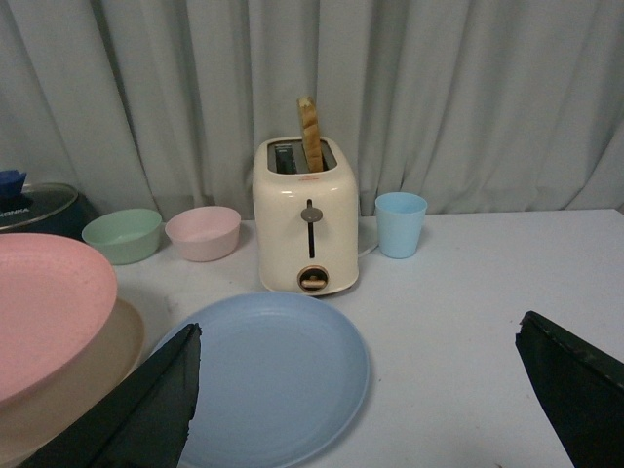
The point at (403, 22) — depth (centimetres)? It's about 53.5 cm away.
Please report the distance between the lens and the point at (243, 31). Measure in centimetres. Approximately 53.1 cm.
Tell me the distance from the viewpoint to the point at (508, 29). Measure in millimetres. Estimated at 545 mm.
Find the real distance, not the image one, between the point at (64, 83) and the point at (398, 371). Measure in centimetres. It comes to 58.9 cm.
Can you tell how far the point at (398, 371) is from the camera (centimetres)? Close to 40.9 cm.
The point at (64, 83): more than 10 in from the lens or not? Yes
